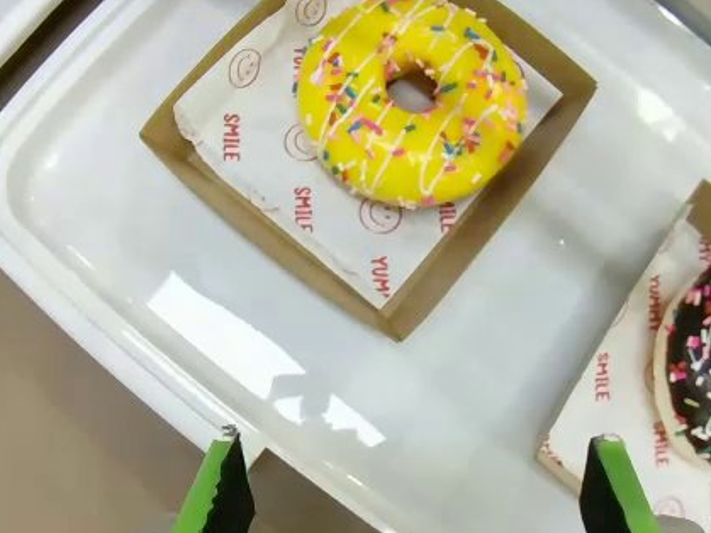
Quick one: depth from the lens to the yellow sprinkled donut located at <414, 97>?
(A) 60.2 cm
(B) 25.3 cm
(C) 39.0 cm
B
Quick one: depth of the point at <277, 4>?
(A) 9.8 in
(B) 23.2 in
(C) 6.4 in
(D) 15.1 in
A
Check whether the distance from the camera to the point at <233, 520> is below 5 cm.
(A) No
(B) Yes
A
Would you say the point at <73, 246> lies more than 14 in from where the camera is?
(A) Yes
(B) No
B
